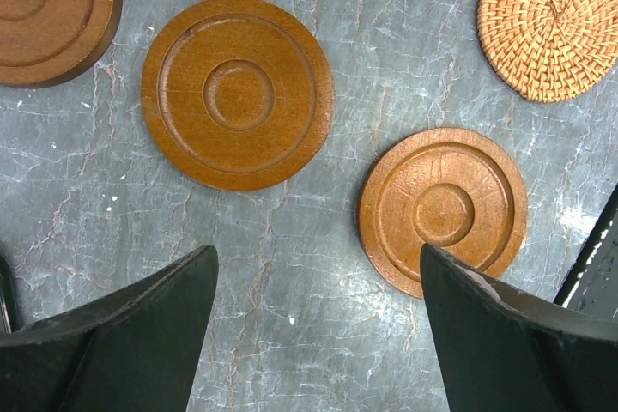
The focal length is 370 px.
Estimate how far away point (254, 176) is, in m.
0.218
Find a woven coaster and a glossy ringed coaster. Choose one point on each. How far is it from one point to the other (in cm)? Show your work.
Woven coaster: at (552, 40), depth ≈ 23.0 cm
Glossy ringed coaster: at (443, 193), depth ≈ 23.6 cm
Gap in the image plane ≈ 11.7 cm
Depth gap = 23.6 − 23.0 = 0.6 cm
Distance = √(gap in the image plane² + depth gap²) = √(11.7² + 0.6²) = 11.7 cm
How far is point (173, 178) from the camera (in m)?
0.224
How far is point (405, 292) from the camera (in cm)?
23.4
